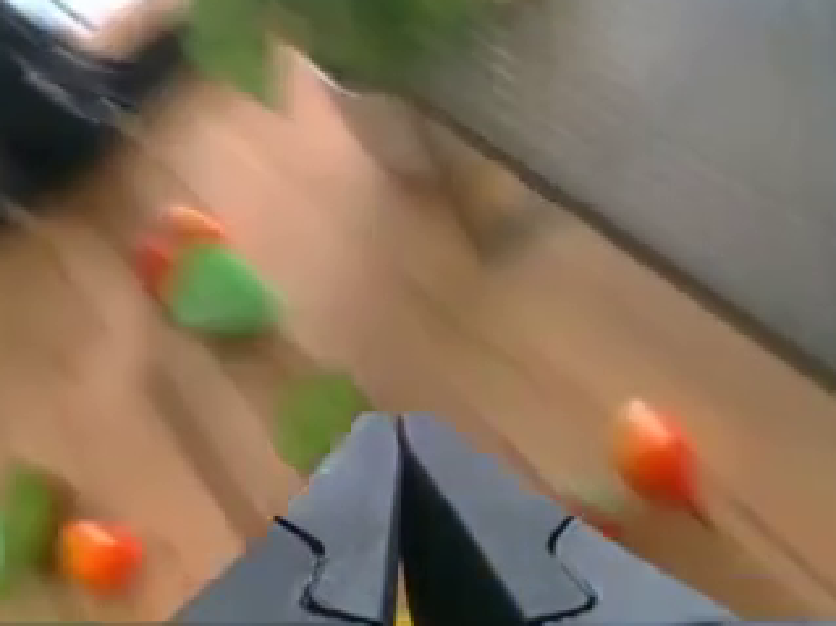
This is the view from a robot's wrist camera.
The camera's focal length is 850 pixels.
Q: How much distance separates the camera from the small orange ball located at 95,543?
A: 16.8 inches
Q: Can I get the width of the small orange ball located at 95,543?
A: 1.6 inches
